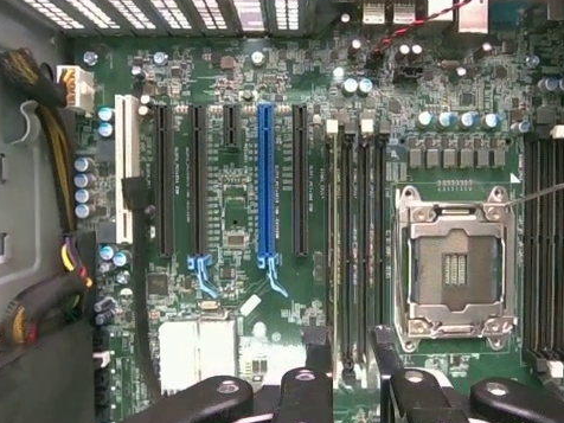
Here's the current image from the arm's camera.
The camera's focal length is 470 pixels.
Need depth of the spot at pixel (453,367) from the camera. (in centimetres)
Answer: 28.6cm from the camera.
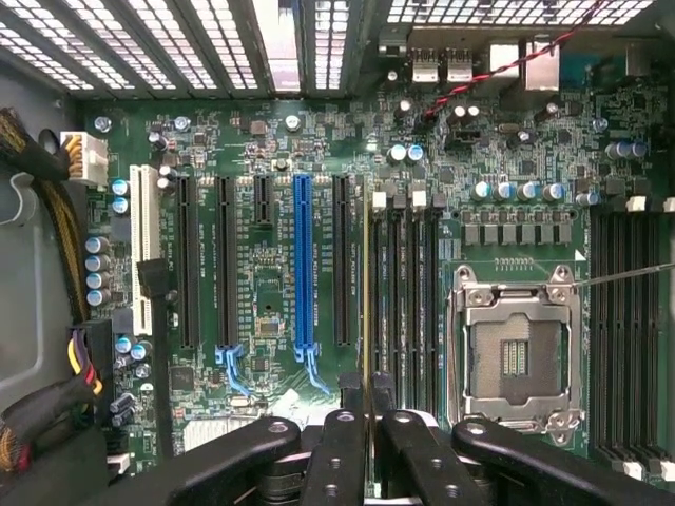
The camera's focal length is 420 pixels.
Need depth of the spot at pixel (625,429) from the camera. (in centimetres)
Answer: 23.1cm from the camera.
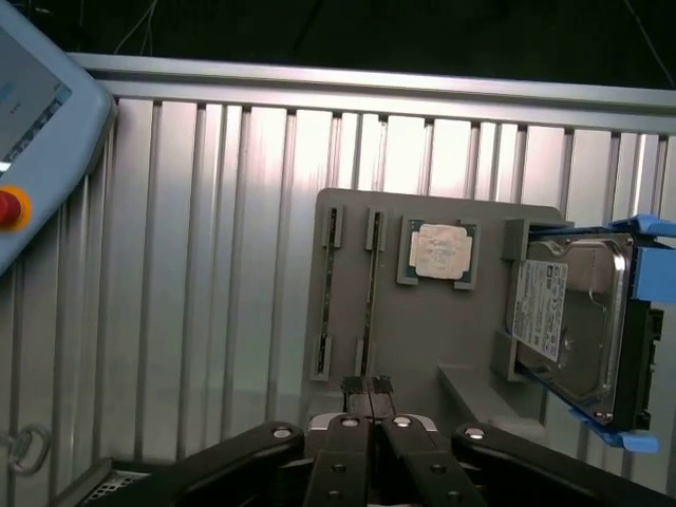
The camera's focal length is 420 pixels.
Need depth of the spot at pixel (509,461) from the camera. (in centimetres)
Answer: 9.1cm from the camera.
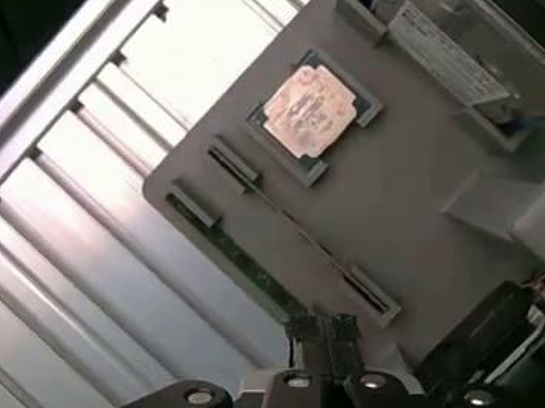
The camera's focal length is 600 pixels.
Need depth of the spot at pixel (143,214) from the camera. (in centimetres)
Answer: 37.5cm from the camera.
